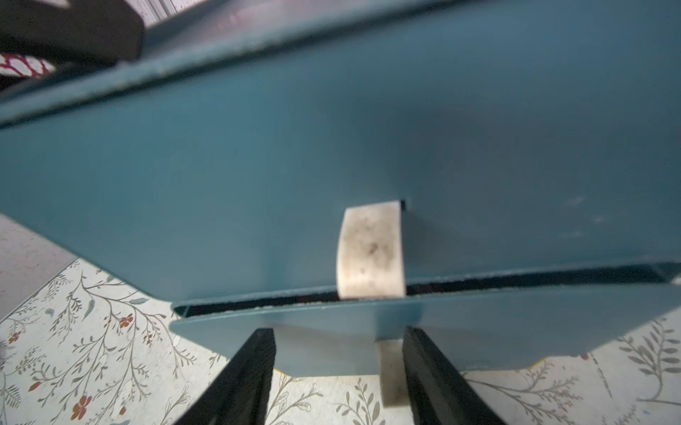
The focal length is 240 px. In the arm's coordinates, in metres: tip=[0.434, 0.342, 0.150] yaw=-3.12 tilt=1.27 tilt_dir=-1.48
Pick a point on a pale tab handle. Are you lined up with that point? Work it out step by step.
Pale tab handle: at (370, 263)
Where the gripper would land if lowered vertically: (374, 406)
Offset right in the image ≈ 0.019 m
Offset up in the image ≈ -0.007 m (measured parallel to the ground, though from here the point appears above the landing spot)
Image right, in the arm's axes = (cos(yaw), sin(yaw)) = (cos(-3.12), sin(-3.12)) = (-1.000, -0.022)
Image up, in the arm's axes = (-sin(yaw), cos(yaw)) = (0.022, -1.000)
Move = offset right * image right + offset up * image up = 0.019 * (-1.000, -0.022) + (-0.007) * (0.022, -1.000) = (-0.019, 0.007) m
New position = tip + move = (0.434, 0.342) + (-0.019, 0.007) = (0.415, 0.349) m
Length of the move = sqrt((-0.019)^2 + 0.007^2) = 0.02025 m
Lined up (within 0.02 m)? 0.02025 >= 0.02, so no
